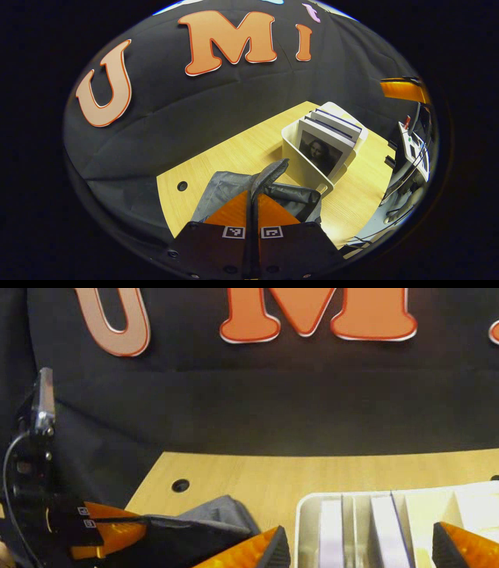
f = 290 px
### need distance the surface at (261, 489) to the surface at (137, 379)
1) 39 inches 2) 19 inches
2)

### So how far is the bookshelf at (401, 556) from the surface at (281, 444)?
1) 46 inches 2) 21 inches 3) 9 inches
2)

### Roughly how far is the surface at (403, 420) from the surface at (472, 563) in the actual scene?
1) 6 inches 2) 15 inches 3) 9 inches 4) 24 inches
4)

### Estimate depth: the bookshelf at (401, 556).
1) 10 inches 2) 19 inches
1)

